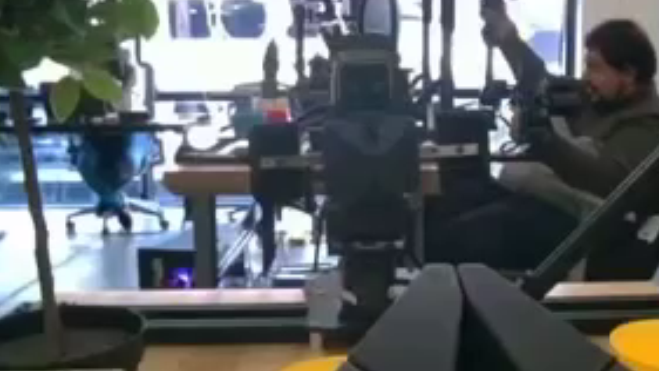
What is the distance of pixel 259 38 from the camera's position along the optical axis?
4.426 metres

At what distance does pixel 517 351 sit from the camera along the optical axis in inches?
3.02

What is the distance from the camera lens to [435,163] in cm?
62.2

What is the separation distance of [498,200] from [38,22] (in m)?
2.285

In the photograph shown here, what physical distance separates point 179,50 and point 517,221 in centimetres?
260.3

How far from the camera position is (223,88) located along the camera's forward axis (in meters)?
4.472

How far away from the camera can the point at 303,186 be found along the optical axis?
2.038ft

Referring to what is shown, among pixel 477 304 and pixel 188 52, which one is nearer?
pixel 477 304

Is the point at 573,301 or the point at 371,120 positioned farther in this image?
the point at 573,301

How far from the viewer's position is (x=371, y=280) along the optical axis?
2.504 feet

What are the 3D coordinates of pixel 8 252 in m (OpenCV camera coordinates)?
(-1.944, 0.405, 4.786)

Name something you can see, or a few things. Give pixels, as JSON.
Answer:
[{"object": "seated person", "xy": [587, 144]}]

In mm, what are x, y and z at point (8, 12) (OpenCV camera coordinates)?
(-185, -100, 453)

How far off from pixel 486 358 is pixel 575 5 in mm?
4384

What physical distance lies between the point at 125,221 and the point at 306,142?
14.329ft

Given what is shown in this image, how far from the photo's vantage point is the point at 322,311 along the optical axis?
79.1 centimetres

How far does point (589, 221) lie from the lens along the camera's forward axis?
2.493 feet

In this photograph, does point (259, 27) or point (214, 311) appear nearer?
point (214, 311)
